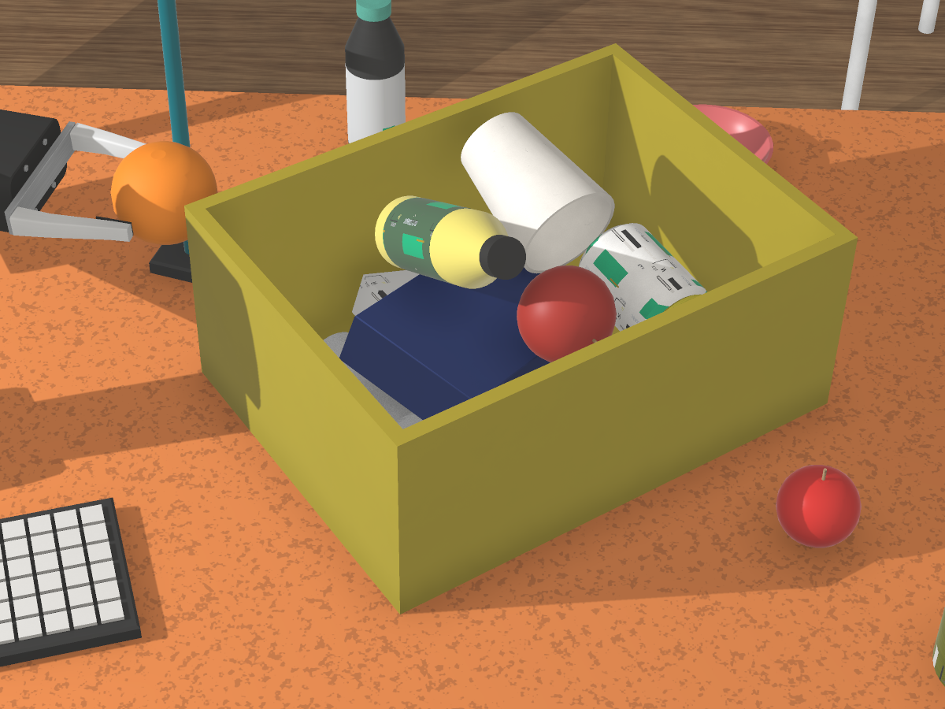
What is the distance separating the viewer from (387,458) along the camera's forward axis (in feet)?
4.418

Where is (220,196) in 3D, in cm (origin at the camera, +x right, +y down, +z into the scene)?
(-18.9, -11.8, 151.5)

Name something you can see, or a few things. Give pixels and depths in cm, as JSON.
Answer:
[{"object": "bottle", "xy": [374, 72], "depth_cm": 174.9}]

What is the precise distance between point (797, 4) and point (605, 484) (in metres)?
2.383

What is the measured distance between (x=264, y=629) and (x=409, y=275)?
0.343 meters

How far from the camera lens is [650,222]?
1.708 meters

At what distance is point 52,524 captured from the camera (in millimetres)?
1480

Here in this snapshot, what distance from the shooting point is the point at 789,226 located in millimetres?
1538

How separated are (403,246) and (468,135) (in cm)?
17.4

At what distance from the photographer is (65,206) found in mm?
1774

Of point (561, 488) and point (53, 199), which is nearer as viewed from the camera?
point (561, 488)

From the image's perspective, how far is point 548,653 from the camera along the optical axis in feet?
4.643

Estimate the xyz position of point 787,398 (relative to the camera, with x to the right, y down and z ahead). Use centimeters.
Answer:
(24.4, 3.4, 156.6)

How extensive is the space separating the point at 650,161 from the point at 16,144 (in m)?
0.512

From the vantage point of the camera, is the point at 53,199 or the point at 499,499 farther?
the point at 53,199

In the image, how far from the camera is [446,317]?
1493mm

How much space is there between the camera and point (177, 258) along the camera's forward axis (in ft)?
5.581

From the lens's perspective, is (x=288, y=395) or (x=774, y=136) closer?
(x=288, y=395)
